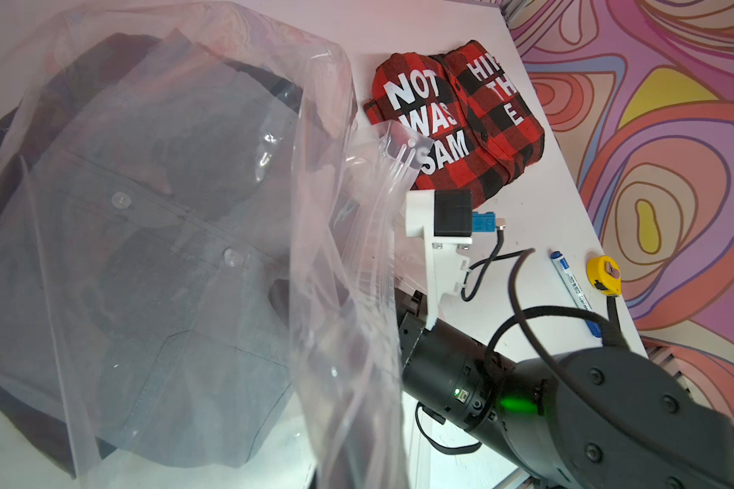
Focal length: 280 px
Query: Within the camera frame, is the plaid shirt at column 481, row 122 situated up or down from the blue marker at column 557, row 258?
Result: up
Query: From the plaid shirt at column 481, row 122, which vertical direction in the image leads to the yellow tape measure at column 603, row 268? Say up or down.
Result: down
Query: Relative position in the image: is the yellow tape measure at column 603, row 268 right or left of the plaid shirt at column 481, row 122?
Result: right
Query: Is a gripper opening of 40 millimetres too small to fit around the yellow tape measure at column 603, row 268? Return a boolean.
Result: true
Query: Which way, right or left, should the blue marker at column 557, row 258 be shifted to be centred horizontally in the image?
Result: left
